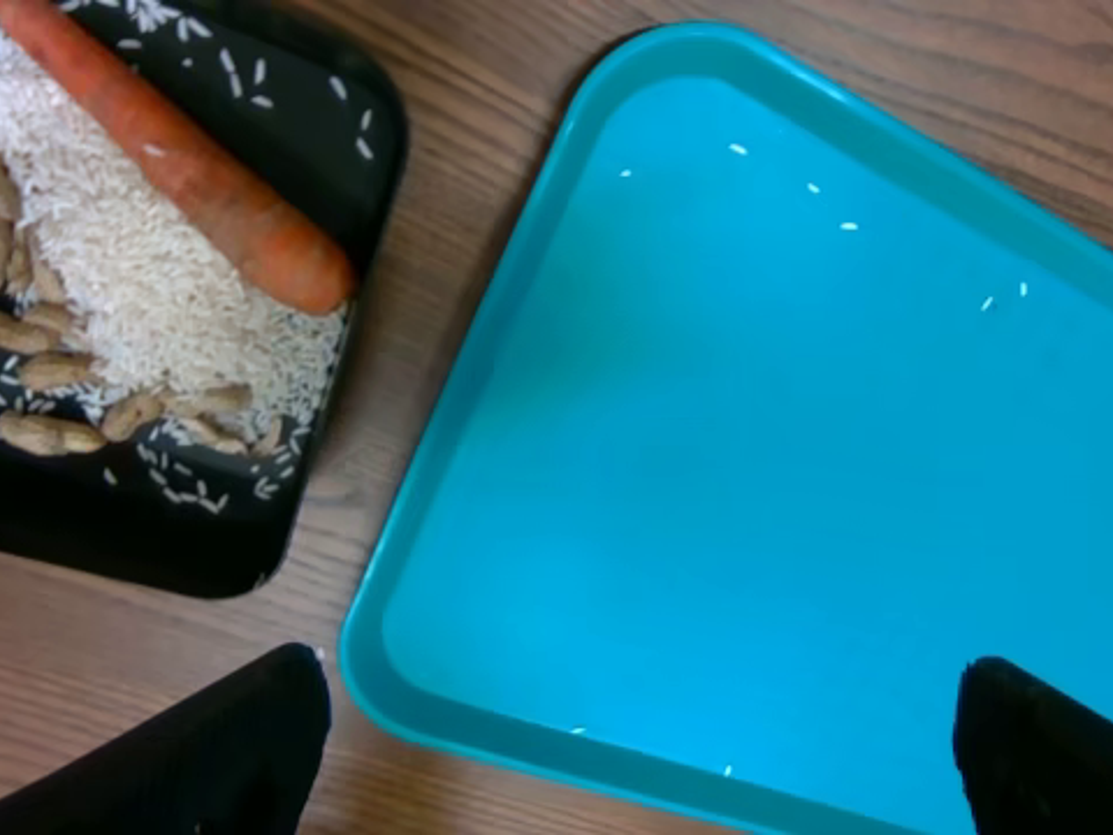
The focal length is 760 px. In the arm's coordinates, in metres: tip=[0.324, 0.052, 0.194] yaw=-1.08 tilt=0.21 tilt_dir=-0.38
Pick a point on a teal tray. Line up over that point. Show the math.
Teal tray: at (852, 444)
Going straight down, the gripper lands at: (555, 342)
Gap right in the picture ≈ 0.123 m
Gap up in the picture ≈ -0.045 m
Picture right, in the arm's axes = (cos(yaw), sin(yaw)) = (cos(-1.08), sin(-1.08)) = (0.471, -0.882)
Picture up, in the arm's axes = (-sin(yaw), cos(yaw)) = (0.882, 0.471)
Move = gap right × picture right + gap up × picture up = 0.123 × (0.471, -0.882) + (-0.045) × (0.882, 0.471) = (0.018, -0.130) m
Target = tip + move = (0.324, 0.052) + (0.018, -0.130) = (0.342, -0.078) m
Length of the move = √(0.018² + (-0.130)²) = 0.131 m
Already lined up (within 0.02 m)? 0.131 ≥ 0.02, so no
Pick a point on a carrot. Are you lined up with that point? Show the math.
Carrot: at (288, 258)
Going straight down, the gripper lands at: (555, 342)
Gap right in the picture ≈ -0.082 m
Gap up in the picture ≈ 0.035 m
Picture right, in the arm's axes = (cos(yaw), sin(yaw)) = (cos(-1.08), sin(-1.08)) = (0.471, -0.882)
Picture up, in the arm's axes = (-sin(yaw), cos(yaw)) = (0.882, 0.471)
Move = gap right × picture right + gap up × picture up = -0.082 × (0.471, -0.882) + 0.035 × (0.882, 0.471) = (-0.008, 0.089) m
Target = tip + move = (0.324, 0.052) + (-0.008, 0.089) = (0.316, 0.141) m
Length of the move = √((-0.008)² + 0.089²) = 0.089 m
Lined up (within 0.02 m)? 0.089 ≥ 0.02, so no
